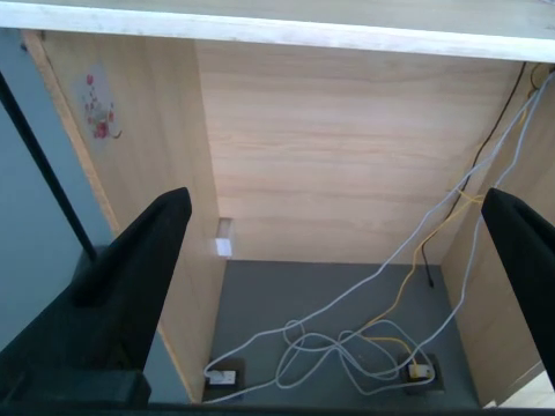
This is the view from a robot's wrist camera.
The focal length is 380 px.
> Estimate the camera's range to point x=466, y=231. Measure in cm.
97.1 centimetres
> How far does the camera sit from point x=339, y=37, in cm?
28.8 centimetres
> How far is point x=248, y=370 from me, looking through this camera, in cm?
95.5 centimetres
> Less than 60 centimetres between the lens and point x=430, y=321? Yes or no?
No
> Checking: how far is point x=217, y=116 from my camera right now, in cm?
74.7 centimetres
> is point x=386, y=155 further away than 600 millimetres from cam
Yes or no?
Yes
